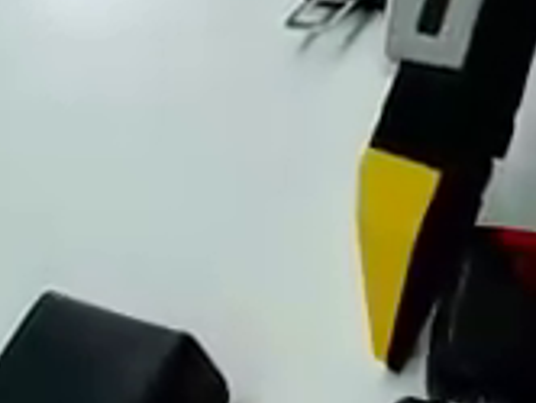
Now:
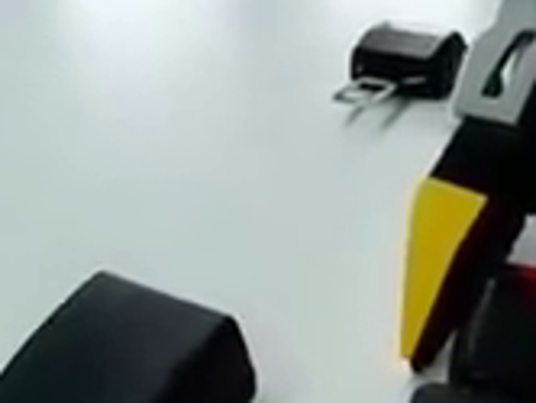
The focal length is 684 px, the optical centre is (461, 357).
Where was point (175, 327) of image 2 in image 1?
[131, 355]
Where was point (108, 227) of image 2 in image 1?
[64, 204]
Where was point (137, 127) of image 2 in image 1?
[82, 86]
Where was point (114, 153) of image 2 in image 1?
[60, 120]
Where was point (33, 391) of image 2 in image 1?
out of view
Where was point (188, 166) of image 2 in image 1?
[138, 125]
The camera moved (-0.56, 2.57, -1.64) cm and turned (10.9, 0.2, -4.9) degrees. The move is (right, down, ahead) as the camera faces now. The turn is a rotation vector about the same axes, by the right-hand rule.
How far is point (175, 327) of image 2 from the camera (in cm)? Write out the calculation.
Match in image 1: (131, 355)
Lens distortion: too large to triangulate
Depth ≈ 15.0 cm
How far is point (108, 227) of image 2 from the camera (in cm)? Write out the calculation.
Match in image 1: (64, 204)
Lens distortion: too large to triangulate
Depth ≈ 22.9 cm
